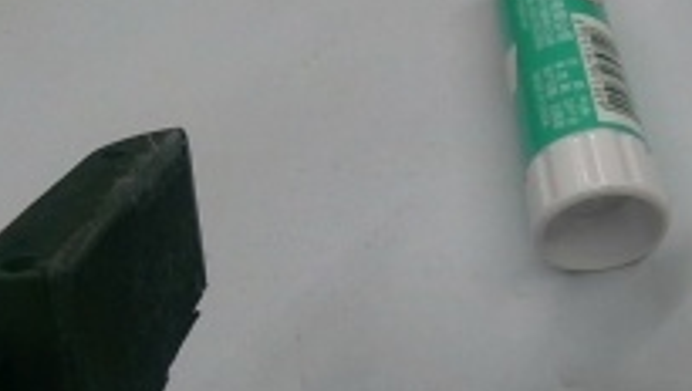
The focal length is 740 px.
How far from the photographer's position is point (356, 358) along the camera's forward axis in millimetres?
150

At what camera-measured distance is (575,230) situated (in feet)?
0.43

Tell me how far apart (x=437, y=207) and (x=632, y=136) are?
49 millimetres

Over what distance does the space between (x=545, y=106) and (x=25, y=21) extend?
226 mm

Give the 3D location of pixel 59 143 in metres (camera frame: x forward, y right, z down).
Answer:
(0.236, -0.087, -0.016)

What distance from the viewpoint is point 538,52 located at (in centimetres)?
15.1

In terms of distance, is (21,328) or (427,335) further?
(427,335)

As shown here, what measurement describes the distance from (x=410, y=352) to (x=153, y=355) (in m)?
0.07

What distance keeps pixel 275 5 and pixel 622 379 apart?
166 mm

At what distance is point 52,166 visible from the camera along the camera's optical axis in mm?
229

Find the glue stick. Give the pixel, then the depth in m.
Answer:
(575, 75), 0.143 m

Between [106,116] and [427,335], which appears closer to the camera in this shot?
[427,335]

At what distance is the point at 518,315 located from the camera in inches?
5.63

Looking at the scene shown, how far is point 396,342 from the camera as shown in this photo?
0.490 ft

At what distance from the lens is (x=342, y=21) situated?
0.22 m

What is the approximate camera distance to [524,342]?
5.47 inches

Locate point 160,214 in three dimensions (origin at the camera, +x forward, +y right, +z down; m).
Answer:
(0.097, -0.023, 0.002)

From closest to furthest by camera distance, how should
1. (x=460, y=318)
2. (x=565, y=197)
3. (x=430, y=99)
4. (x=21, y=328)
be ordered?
(x=21, y=328)
(x=565, y=197)
(x=460, y=318)
(x=430, y=99)
